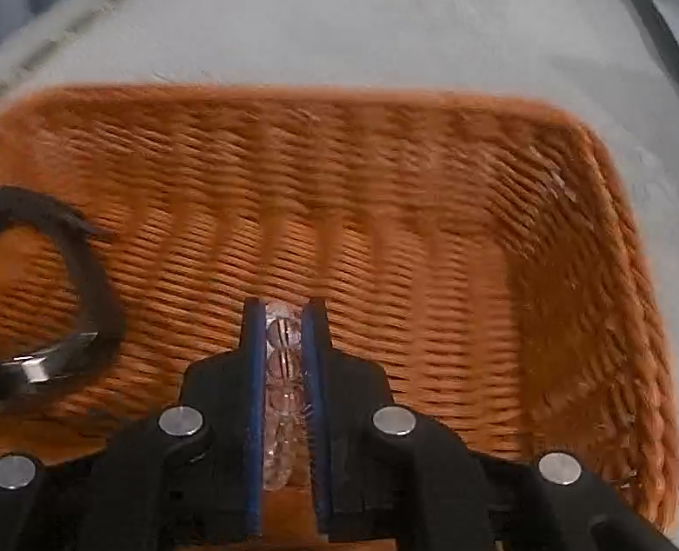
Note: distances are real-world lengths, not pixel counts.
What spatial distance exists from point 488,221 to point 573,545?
199 mm

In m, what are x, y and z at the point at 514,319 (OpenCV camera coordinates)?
(0.072, 0.020, 0.214)

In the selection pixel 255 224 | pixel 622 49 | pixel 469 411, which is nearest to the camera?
pixel 469 411

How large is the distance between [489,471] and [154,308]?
0.171 m

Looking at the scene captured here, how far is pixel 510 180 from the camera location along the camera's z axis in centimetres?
22.9

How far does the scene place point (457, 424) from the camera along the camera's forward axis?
0.610 ft

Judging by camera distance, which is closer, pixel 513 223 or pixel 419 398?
pixel 419 398

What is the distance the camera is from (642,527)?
0.058 meters

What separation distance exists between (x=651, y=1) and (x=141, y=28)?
0.558 metres

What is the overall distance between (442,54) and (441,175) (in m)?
0.203

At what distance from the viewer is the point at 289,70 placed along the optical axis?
37.1 cm

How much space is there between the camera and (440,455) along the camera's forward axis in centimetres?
7.3

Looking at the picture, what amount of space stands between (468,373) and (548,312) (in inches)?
1.54

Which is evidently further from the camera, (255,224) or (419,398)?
(255,224)

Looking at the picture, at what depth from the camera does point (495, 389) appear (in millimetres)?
195

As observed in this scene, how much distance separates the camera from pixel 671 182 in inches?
11.78

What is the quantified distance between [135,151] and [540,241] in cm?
19.8

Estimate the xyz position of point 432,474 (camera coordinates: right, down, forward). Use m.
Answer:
(0.013, 0.027, 0.070)

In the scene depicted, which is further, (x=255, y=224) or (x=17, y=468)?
(x=255, y=224)

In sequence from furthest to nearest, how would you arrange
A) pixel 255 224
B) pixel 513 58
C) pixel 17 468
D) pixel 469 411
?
1. pixel 513 58
2. pixel 255 224
3. pixel 469 411
4. pixel 17 468

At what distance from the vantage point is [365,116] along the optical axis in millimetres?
226

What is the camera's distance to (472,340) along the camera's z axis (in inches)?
8.23

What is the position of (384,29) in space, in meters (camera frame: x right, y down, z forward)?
(0.042, -0.207, 0.419)
